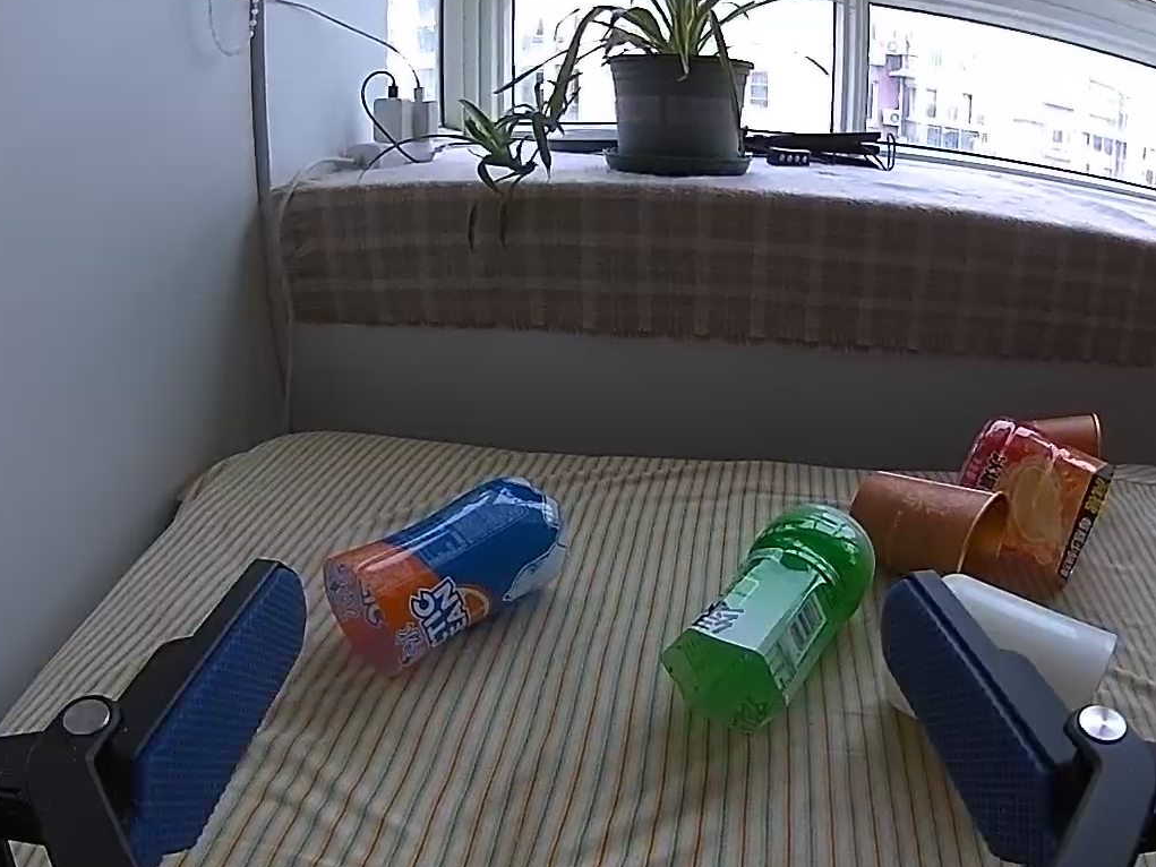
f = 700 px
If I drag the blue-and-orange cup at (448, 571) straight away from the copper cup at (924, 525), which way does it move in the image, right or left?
left
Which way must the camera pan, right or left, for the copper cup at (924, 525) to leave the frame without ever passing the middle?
left
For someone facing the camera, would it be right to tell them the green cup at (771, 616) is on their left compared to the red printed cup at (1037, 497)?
no
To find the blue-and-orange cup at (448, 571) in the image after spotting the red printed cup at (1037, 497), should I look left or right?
left
